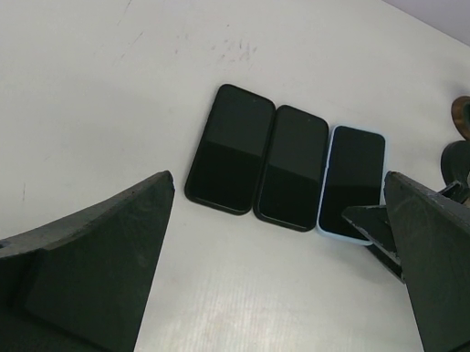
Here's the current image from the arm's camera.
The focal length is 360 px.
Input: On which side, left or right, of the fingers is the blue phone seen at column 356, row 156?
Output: right
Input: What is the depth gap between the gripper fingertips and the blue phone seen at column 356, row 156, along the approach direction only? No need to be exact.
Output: approximately 8 inches
